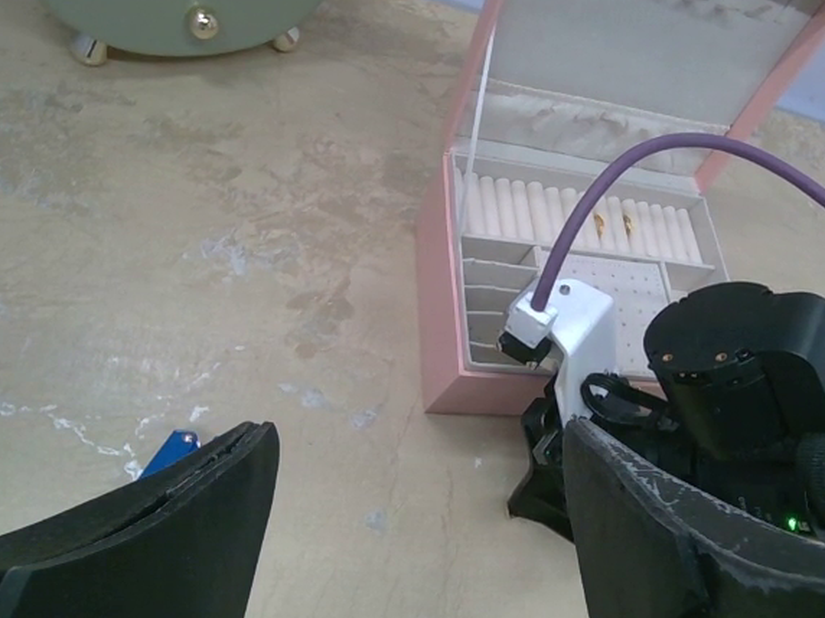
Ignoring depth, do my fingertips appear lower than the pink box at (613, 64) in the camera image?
Yes.
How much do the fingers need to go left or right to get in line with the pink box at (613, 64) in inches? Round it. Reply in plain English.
In the left-right direction, the pink box is displaced from the claw by 5 inches right.
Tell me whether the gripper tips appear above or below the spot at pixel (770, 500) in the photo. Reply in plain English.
The gripper tips appear above the spot at pixel (770, 500) in the photo.
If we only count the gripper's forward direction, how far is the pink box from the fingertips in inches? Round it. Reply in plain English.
Depth-wise, along the approach, the pink box lies in front of the fingers by 14 inches.
